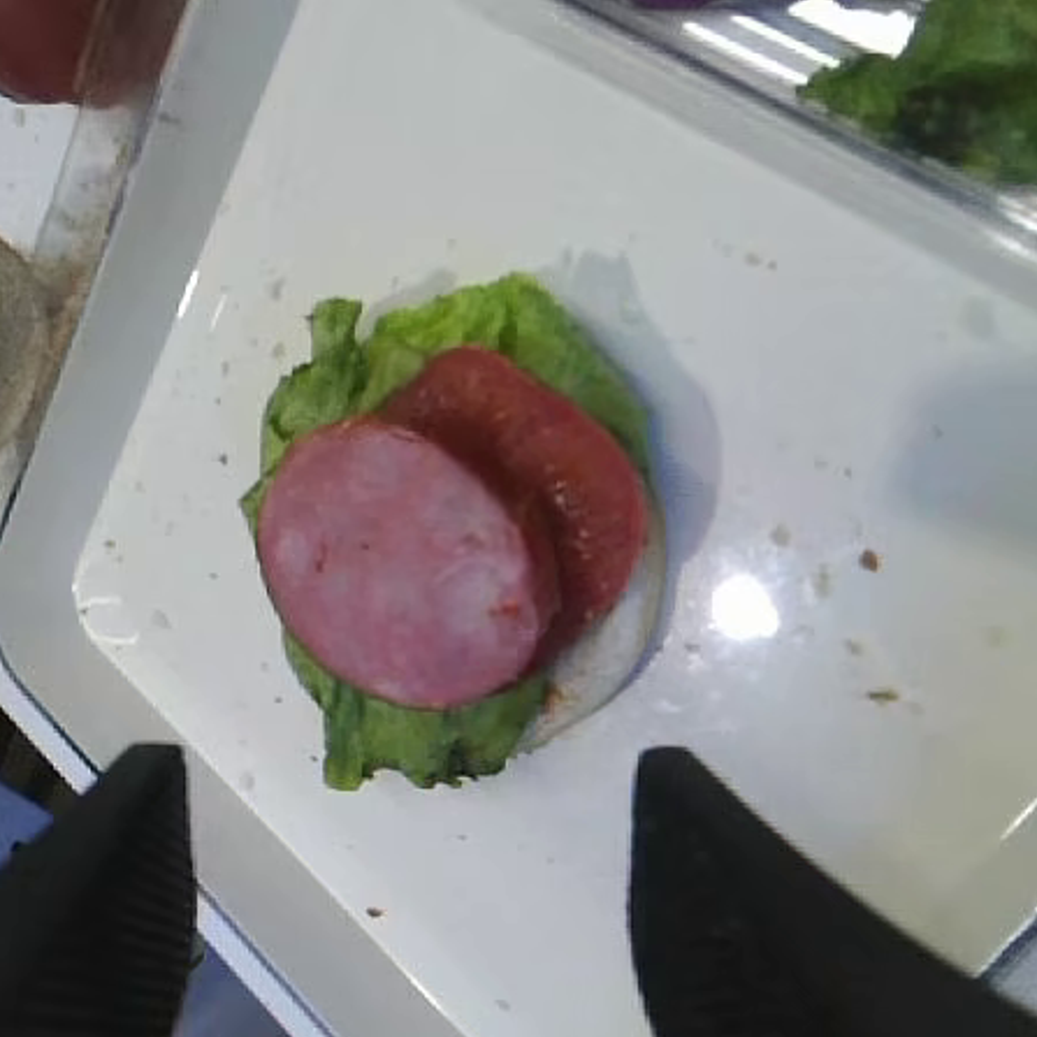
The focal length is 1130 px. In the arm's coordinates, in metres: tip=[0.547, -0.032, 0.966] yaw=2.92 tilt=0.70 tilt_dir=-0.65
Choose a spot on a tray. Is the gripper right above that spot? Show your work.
Tray: at (898, 393)
Spot straight below the gripper: (814, 631)
Offset right in the picture ≈ 0.013 m
Offset up in the picture ≈ 0.047 m
Picture right, in the arm's axes = (cos(yaw), sin(yaw)) = (cos(2.92), sin(2.92)) = (-0.976, 0.220)
Picture up, in the arm's axes = (-sin(yaw), cos(yaw)) = (-0.220, -0.976)
Move = offset right × picture right + offset up × picture up = 0.013 × (-0.976, 0.220) + 0.047 × (-0.220, -0.976) = (-0.023, -0.043) m
Target = tip + move = (0.547, -0.032) + (-0.023, -0.043) = (0.524, -0.075) m
Distance to move = √((-0.023)² + (-0.043)²) = 0.049 m
Lined up (within 0.02 m)? 0.049 ≥ 0.02, so no
